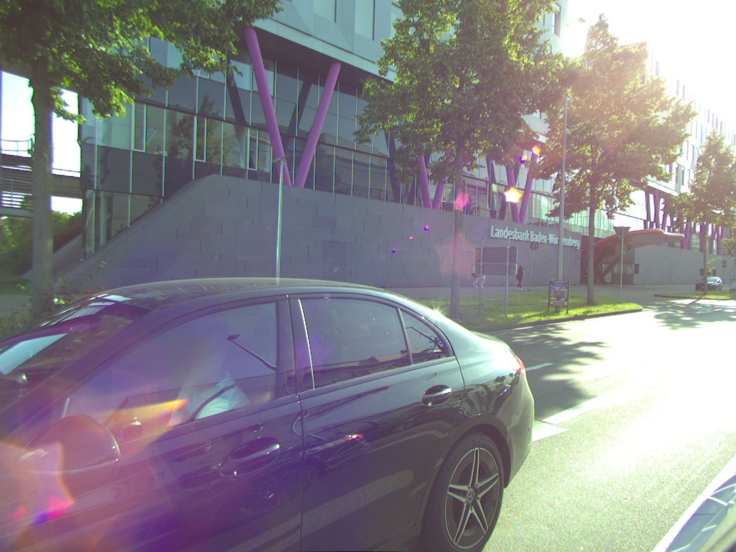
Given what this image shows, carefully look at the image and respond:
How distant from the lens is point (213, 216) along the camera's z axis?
19714 millimetres

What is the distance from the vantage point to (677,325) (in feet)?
44.1

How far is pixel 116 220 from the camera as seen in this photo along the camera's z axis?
28.5 m

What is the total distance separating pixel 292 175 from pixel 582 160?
14.2m

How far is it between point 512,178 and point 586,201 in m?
16.5

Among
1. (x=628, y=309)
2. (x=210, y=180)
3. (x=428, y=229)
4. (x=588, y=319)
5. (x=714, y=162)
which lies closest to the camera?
(x=588, y=319)

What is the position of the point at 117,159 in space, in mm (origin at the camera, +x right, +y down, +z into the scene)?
(-10782, -4812, 19270)

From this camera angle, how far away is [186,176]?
21111mm

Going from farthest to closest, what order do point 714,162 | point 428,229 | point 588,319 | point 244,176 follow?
1. point 714,162
2. point 428,229
3. point 244,176
4. point 588,319

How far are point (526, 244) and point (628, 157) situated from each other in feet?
65.5

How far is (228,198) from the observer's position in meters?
20.1

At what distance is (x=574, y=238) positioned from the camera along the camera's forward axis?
42621 mm

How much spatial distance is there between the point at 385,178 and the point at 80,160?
1665 cm

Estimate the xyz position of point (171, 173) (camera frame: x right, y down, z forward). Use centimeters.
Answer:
(-903, -453, 2064)

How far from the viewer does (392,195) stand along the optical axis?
96.7 ft

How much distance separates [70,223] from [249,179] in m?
18.5

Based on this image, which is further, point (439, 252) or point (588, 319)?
point (439, 252)

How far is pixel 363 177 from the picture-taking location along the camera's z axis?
27851mm

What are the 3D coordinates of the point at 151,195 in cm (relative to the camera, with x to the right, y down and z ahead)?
(-982, -352, 2032)

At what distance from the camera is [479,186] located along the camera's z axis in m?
35.2

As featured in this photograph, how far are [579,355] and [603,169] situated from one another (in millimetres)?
12909

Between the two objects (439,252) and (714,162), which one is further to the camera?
(714,162)

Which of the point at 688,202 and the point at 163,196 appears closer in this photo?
the point at 163,196
